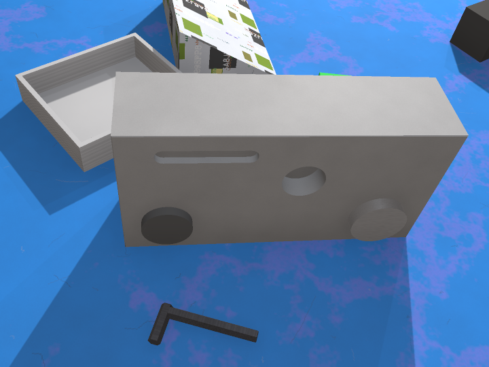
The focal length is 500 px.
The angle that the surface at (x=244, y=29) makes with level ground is 29 degrees.
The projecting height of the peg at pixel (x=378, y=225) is 1 cm.
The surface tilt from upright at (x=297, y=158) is 0 degrees.
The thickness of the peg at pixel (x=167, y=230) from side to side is 3 cm.
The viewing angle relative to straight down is 41 degrees.
